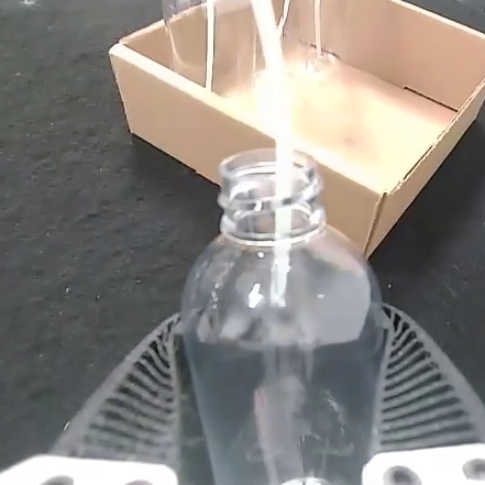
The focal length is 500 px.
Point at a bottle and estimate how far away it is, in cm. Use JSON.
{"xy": [284, 360], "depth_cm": 10.2}
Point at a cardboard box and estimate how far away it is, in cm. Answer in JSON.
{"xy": [416, 72], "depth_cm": 31.8}
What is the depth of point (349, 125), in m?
0.299
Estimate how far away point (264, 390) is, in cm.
10.4
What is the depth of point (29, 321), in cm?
20.5
